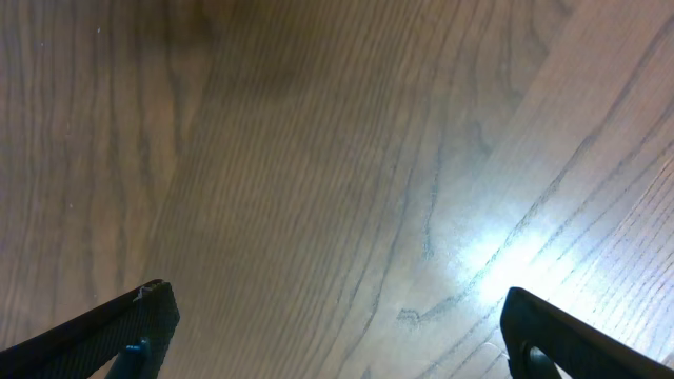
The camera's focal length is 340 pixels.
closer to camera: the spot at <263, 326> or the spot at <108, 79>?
spot at <108, 79>
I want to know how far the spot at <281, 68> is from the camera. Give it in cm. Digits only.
20.6
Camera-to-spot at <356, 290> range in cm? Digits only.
24.0
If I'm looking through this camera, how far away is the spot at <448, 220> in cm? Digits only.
22.4
